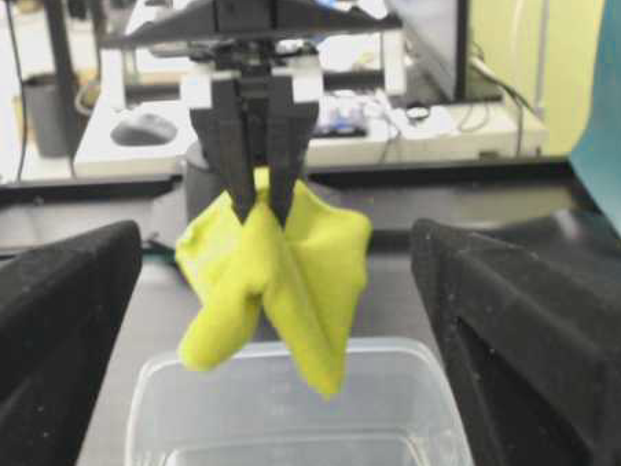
[INFO] distance camera to the spot at x=543, y=360: 0.111 meters
[INFO] nearer the camera, the spot at x=168, y=47 or the spot at x=335, y=79: the spot at x=168, y=47
[INFO] camera range to the spot at x=327, y=187: 0.927 meters
[INFO] the spot at x=529, y=413 depth from viewpoint: 0.125 meters
[INFO] camera range to the spot at x=215, y=154: 0.432 meters
[INFO] 3D dist the spot at x=543, y=360 to the spot at x=335, y=79: 1.403 meters
